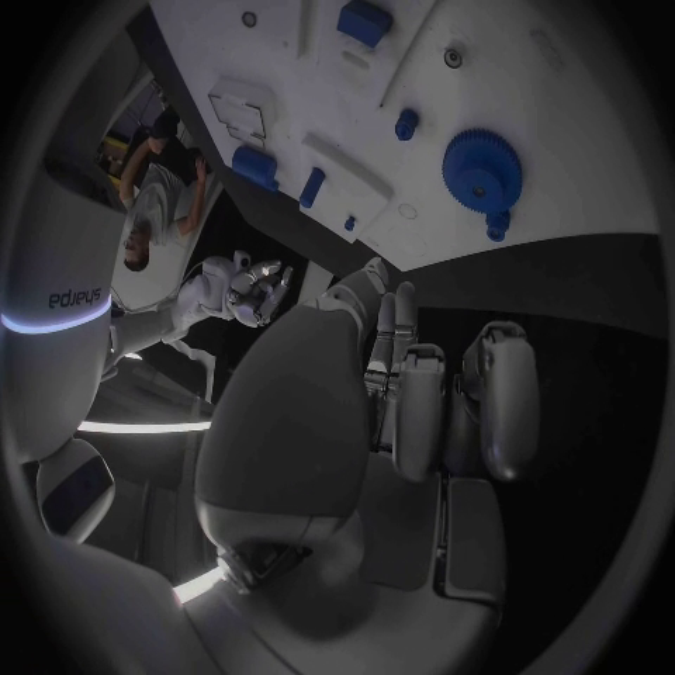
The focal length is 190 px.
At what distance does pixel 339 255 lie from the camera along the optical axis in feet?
1.53

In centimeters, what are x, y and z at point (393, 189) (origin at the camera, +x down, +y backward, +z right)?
(-12.8, -17.8, 5.5)

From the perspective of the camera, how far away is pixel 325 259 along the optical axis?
567 millimetres

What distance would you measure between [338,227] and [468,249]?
196 millimetres

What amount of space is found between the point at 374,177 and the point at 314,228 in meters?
0.25

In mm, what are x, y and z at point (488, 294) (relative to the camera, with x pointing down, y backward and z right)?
(-55, -249, 233)

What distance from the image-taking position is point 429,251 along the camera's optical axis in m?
0.25

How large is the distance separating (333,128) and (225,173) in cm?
31.8

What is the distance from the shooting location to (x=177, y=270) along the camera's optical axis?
121.8 centimetres

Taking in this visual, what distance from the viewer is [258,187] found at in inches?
12.54

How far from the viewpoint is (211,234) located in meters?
1.18

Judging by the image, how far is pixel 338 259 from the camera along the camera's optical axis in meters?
0.50

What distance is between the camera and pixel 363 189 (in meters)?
0.18

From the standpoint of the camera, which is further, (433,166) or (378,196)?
(378,196)

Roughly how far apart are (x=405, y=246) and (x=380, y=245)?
51 mm

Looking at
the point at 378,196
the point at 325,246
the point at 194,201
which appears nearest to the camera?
the point at 378,196

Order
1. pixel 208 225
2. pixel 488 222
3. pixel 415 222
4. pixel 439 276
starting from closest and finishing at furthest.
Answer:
1. pixel 488 222
2. pixel 415 222
3. pixel 439 276
4. pixel 208 225

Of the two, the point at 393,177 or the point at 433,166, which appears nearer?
the point at 433,166

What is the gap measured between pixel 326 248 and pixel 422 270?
256mm

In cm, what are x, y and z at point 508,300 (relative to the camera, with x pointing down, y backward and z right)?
(-4.6, -22.3, 25.1)

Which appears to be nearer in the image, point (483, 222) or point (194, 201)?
point (483, 222)

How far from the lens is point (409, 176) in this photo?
5.98 inches

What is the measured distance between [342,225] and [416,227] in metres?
0.12
